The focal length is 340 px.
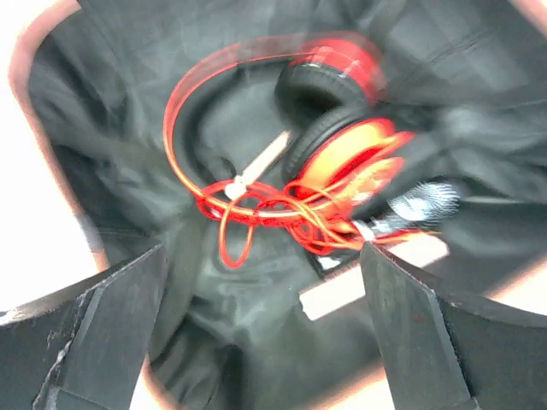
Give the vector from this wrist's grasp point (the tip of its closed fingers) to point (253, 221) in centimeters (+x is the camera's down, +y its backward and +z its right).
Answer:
(-0.8, -13.0, -1.3)

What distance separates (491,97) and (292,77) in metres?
0.191

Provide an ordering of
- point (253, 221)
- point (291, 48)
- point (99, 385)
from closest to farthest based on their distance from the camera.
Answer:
1. point (99, 385)
2. point (253, 221)
3. point (291, 48)

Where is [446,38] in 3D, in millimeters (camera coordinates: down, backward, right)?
(-165, -325, 167)

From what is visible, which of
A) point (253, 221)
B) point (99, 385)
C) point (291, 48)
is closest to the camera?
point (99, 385)

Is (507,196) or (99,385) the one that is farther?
(507,196)

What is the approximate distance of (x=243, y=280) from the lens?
1.069 ft

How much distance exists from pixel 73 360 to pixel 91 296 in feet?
0.052

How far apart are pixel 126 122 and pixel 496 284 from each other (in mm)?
366

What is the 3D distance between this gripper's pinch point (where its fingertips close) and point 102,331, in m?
0.072

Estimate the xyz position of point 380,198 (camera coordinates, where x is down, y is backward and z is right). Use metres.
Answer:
(-0.008, -0.302, 0.094)

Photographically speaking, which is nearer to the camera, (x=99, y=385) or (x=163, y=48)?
(x=99, y=385)

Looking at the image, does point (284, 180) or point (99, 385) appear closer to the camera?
point (99, 385)

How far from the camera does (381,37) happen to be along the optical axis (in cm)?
35.5

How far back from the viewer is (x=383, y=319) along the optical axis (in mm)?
121

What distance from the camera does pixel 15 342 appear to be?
0.063 metres

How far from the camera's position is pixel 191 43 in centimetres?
37.0

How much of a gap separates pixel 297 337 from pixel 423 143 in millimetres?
220

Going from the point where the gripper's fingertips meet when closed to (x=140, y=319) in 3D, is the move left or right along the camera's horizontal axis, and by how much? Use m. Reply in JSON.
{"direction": "left", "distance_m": 0.042}

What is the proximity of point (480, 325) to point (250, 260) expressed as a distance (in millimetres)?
274

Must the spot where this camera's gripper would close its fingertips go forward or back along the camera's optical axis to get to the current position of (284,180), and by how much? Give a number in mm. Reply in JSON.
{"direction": "forward", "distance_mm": 134}

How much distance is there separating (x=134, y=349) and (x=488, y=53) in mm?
372

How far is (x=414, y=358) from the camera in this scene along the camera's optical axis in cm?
9.4

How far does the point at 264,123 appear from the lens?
354mm

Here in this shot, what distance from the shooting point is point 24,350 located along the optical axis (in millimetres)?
65

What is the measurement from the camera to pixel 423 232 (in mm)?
312

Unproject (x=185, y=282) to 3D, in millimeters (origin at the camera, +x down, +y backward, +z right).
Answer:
(72, -326, -86)
